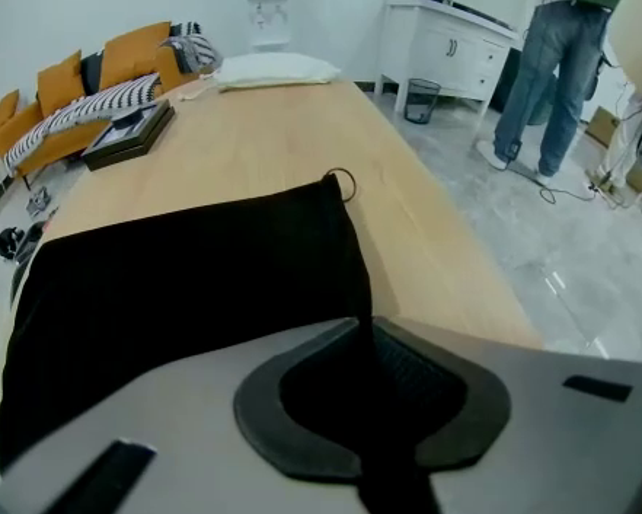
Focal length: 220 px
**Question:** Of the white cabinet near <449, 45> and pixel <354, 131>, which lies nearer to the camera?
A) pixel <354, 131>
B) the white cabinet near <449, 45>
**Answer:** A

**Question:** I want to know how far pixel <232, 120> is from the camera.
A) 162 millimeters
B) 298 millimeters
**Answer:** B

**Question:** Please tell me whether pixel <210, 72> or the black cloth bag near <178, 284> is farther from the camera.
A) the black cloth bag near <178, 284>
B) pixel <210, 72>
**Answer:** B

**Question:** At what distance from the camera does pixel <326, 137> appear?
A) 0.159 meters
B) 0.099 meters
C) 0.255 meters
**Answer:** C

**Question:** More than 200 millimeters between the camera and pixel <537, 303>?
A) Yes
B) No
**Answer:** A

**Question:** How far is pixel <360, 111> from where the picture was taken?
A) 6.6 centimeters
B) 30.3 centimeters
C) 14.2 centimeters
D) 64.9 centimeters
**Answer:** B

